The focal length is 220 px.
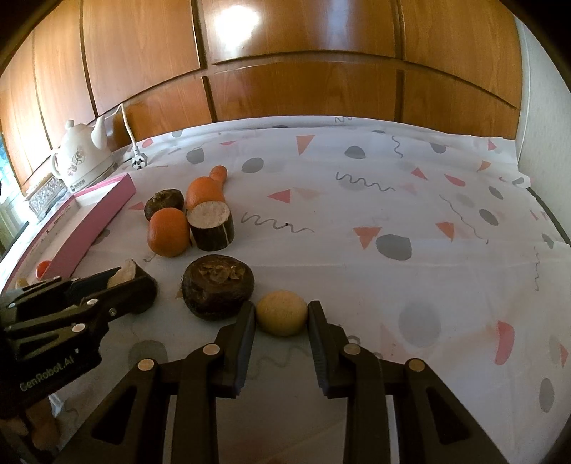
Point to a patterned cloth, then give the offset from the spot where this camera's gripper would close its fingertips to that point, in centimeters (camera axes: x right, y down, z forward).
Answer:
[357,161], offset (9.9, -15.0, 12.7)

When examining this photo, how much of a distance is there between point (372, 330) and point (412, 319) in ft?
0.091

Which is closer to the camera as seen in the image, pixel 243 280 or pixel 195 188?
pixel 243 280

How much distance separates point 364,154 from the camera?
0.870 ft

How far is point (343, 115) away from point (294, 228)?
33.3cm

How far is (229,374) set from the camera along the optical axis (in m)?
0.068

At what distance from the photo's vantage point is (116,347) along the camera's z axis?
106 mm

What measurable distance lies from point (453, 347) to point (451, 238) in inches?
4.07

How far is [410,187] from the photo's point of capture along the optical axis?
0.212 meters

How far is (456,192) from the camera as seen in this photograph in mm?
203

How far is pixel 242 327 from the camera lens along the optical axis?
0.093m

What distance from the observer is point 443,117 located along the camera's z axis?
307mm

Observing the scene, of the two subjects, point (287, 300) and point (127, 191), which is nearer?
point (287, 300)

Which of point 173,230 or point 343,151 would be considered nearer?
point 173,230

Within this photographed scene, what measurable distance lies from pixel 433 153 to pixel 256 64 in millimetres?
356

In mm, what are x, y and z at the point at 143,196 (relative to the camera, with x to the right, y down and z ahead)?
(-185, -71, 249)

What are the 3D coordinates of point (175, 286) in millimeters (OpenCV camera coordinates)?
(-75, 27, 144)

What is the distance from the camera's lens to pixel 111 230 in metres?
0.205
